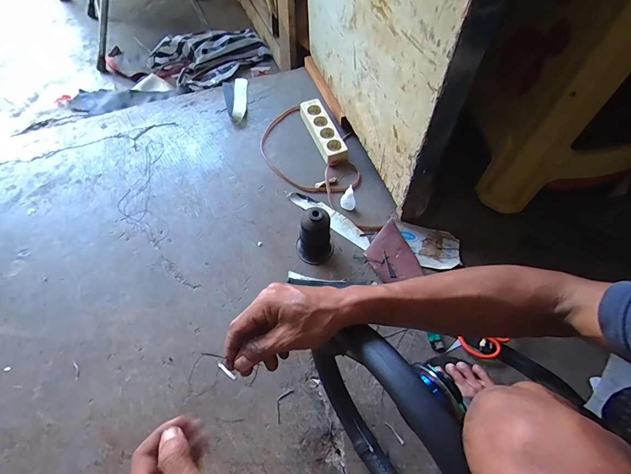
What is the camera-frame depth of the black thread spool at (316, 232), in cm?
70.4
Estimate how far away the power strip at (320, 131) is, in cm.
90.2
